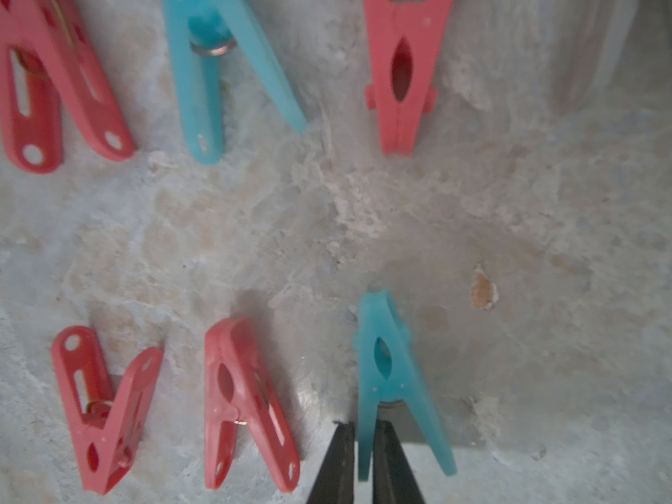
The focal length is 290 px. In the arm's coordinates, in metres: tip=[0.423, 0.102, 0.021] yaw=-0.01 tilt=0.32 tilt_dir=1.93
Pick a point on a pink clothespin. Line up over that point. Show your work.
Pink clothespin: pixel (36, 37)
Spot straight below the gripper: (365, 434)
Gap right in the image ≈ -0.081 m
Gap up in the image ≈ 0.104 m
Image right, in the arm's axes = (cos(yaw), sin(yaw)) = (cos(-0.01), sin(-0.01)) = (1.000, -0.010)
Image up, in the arm's axes = (-sin(yaw), cos(yaw)) = (0.010, 1.000)
Move = gap right * image right + gap up * image up = -0.081 * (1.000, -0.010) + 0.104 * (0.010, 1.000) = (-0.080, 0.105) m
New position = tip + move = (0.423, 0.102) + (-0.080, 0.105) = (0.343, 0.207) m
Length of the move = sqrt((-0.080)^2 + 0.105^2) = 0.132 m
Lined up before moving (within 0.02 m)? 0.132 >= 0.02, so no
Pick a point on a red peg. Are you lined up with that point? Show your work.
Red peg: pixel (106, 423)
Spot straight below the gripper: (365, 434)
Gap right in the image ≈ -0.085 m
Gap up in the image ≈ 0.001 m
Image right, in the arm's axes = (cos(yaw), sin(yaw)) = (cos(-0.01), sin(-0.01)) = (1.000, -0.010)
Image up, in the arm's axes = (-sin(yaw), cos(yaw)) = (0.010, 1.000)
Move = gap right * image right + gap up * image up = -0.085 * (1.000, -0.010) + 0.001 * (0.010, 1.000) = (-0.085, 0.002) m
New position = tip + move = (0.423, 0.102) + (-0.085, 0.002) = (0.338, 0.104) m
Length of the move = sqrt((-0.085)^2 + 0.002^2) = 0.085 m
Lined up (within 0.02 m)? 0.085 >= 0.02, so no
